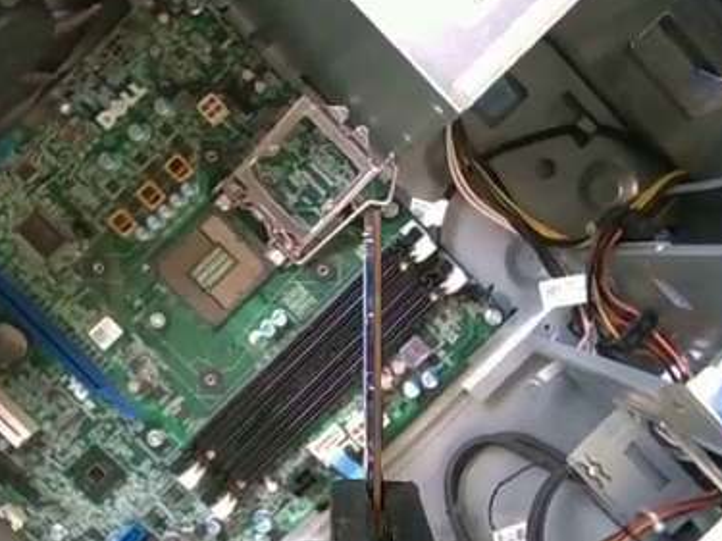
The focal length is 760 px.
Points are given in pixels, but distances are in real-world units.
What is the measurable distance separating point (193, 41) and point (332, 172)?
0.088 meters

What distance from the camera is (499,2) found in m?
0.224

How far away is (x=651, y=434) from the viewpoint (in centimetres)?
33.9

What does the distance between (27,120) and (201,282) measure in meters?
0.110

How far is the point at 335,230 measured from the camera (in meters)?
0.353

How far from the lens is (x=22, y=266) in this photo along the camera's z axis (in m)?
0.352

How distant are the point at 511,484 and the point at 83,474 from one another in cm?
21.5

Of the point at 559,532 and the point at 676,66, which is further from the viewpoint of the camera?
the point at 559,532

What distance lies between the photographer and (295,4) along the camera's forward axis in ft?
0.904

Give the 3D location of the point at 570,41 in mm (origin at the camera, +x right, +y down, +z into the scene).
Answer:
(98, -107, 365)

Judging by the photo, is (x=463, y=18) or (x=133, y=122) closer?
(x=463, y=18)

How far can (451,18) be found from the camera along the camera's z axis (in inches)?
8.79

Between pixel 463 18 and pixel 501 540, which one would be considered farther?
pixel 501 540

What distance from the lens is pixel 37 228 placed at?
0.350 metres

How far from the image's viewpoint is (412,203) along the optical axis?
1.230ft

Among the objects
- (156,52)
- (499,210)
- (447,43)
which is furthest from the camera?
(499,210)

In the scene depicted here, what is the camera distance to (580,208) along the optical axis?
38.6cm

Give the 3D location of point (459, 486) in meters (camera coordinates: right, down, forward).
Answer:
(0.049, 0.109, 0.384)

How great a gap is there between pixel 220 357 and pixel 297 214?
0.078 metres

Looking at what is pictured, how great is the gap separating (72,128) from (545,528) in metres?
0.305

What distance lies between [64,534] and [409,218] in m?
0.227

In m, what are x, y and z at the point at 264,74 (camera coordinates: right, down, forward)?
(-0.045, -0.092, 0.359)

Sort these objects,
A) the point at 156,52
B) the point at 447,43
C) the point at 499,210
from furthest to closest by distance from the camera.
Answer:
the point at 499,210, the point at 156,52, the point at 447,43
